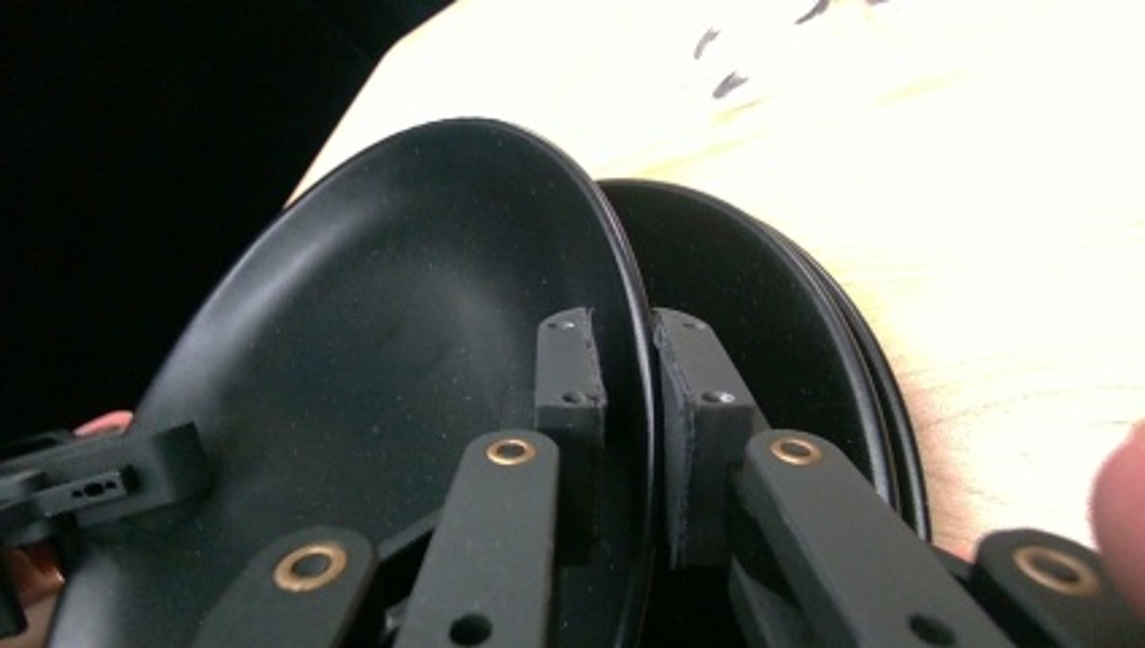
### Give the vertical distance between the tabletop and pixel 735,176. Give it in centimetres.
Its height is 0.0 centimeters.

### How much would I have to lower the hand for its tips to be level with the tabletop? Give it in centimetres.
The drop is 5.2 centimeters.

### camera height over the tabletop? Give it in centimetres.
The camera is at 13.1 centimeters.

